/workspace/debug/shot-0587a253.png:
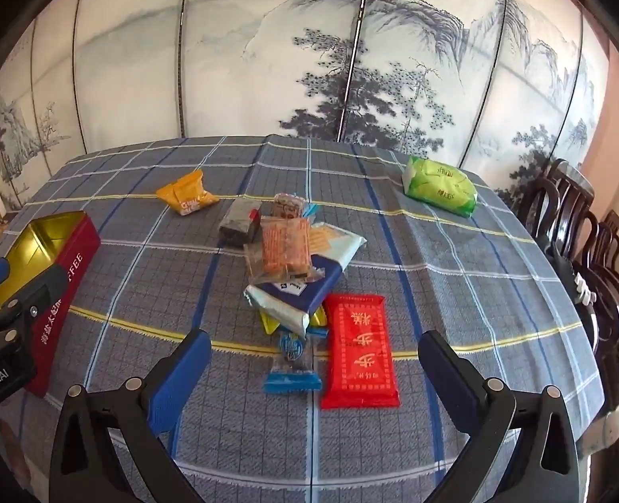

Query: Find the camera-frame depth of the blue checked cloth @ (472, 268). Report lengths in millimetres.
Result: 295 millimeters
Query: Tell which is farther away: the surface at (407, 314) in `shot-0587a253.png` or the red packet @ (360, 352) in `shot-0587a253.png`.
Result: The surface at (407, 314) in `shot-0587a253.png`
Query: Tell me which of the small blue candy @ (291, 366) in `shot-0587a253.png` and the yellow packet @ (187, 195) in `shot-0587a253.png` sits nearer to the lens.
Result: The small blue candy
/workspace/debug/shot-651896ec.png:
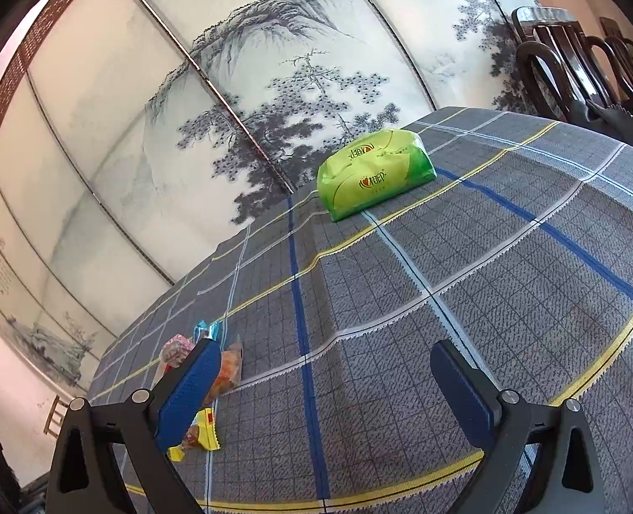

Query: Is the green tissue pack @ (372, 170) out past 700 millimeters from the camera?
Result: Nope
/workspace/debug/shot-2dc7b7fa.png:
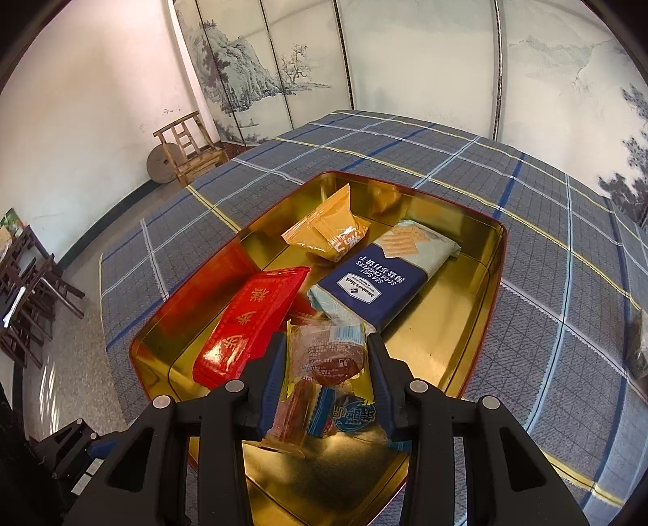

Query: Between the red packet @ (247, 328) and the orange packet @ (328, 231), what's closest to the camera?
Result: The red packet
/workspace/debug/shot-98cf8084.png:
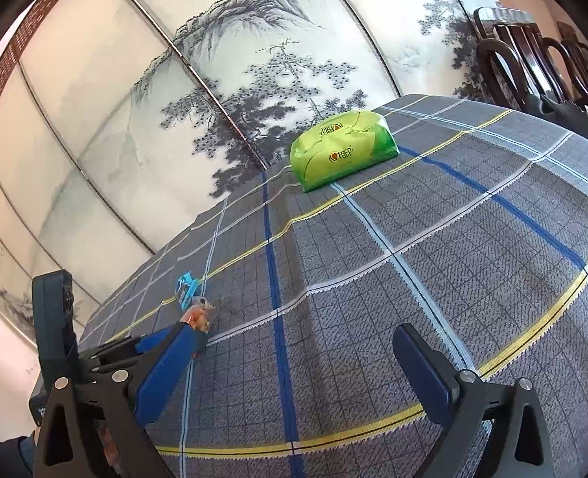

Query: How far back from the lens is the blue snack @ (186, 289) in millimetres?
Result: 276 millimeters
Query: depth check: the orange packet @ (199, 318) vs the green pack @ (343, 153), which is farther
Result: The green pack
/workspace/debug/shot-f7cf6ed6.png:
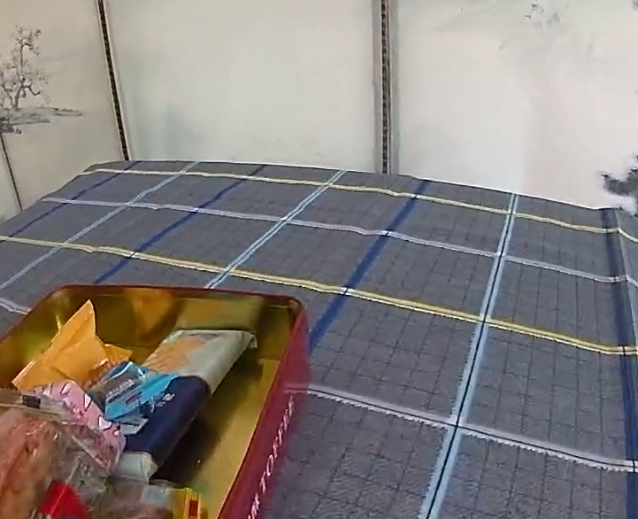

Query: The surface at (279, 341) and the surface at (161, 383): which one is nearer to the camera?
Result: The surface at (161, 383)
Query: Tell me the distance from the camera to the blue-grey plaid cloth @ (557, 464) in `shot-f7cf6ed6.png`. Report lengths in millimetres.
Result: 258 millimeters
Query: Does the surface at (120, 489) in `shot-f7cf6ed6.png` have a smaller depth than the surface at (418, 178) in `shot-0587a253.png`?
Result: Yep
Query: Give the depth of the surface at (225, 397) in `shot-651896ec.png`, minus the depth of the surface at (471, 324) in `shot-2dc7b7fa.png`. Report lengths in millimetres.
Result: 42 millimeters
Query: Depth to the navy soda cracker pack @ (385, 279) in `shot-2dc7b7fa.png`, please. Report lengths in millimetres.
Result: 170 millimeters
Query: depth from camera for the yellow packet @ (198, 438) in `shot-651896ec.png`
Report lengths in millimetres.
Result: 160 millimeters
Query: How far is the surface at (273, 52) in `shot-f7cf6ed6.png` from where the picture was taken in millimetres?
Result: 811 millimeters
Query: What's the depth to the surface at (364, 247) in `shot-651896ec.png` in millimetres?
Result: 250 millimeters
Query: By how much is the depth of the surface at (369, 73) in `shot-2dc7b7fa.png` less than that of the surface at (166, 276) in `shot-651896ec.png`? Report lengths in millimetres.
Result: 164 millimeters
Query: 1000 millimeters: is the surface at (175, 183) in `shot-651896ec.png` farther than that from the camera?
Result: Nope
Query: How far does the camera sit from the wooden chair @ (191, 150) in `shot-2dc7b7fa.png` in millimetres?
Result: 1706 millimeters
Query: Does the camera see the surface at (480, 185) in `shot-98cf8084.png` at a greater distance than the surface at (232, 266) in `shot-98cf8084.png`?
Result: Nope
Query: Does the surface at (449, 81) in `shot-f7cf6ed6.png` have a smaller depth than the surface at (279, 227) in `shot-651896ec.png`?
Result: Nope
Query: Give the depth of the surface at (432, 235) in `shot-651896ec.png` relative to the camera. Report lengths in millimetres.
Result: 204 millimeters
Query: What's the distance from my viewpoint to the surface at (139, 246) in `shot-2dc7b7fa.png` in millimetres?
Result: 308 millimeters
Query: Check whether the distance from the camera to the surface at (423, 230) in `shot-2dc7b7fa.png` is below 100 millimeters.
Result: Nope
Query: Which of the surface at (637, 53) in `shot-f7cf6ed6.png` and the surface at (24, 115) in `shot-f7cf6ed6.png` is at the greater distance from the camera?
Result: The surface at (24, 115) in `shot-f7cf6ed6.png`
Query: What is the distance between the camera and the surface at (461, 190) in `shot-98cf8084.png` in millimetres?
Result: 175 millimeters
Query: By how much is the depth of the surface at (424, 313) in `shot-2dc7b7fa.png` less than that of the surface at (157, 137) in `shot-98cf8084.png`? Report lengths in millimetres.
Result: 403 millimeters
